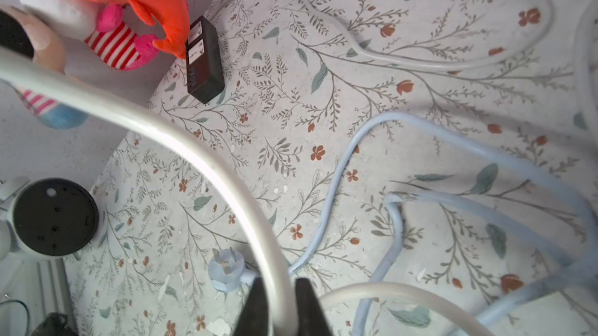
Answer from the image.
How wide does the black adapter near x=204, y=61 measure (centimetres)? 5.9
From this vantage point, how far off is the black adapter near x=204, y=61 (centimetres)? 40.6
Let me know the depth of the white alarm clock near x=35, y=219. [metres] 0.372
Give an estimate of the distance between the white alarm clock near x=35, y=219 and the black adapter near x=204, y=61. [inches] 12.8
